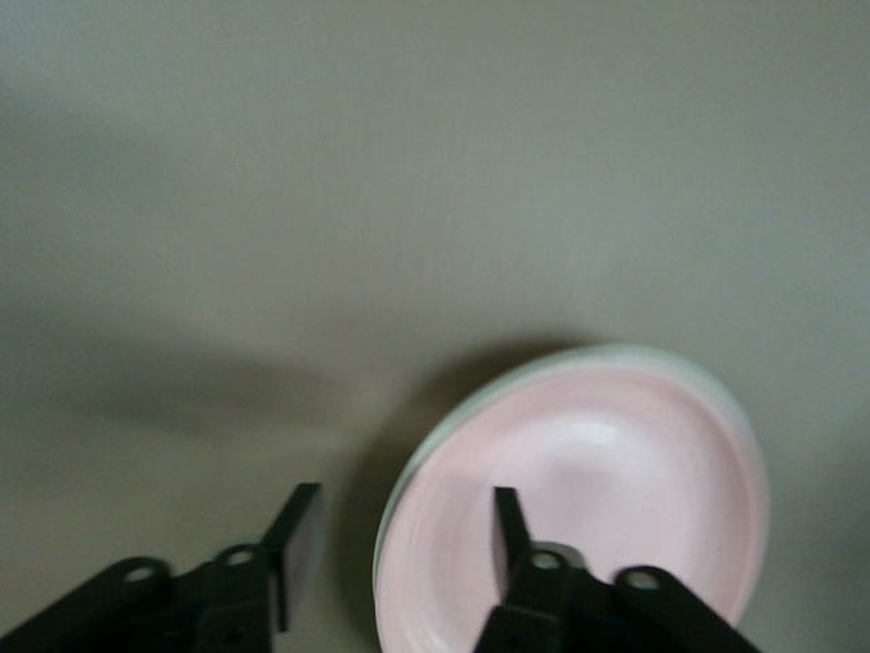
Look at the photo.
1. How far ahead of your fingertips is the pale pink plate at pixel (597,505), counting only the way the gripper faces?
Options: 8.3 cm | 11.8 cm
8.3 cm
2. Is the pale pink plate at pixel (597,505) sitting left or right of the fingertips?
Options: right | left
right
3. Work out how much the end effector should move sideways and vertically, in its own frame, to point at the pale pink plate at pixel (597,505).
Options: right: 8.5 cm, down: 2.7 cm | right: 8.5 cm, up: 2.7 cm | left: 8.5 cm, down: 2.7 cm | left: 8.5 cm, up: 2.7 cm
right: 8.5 cm, down: 2.7 cm
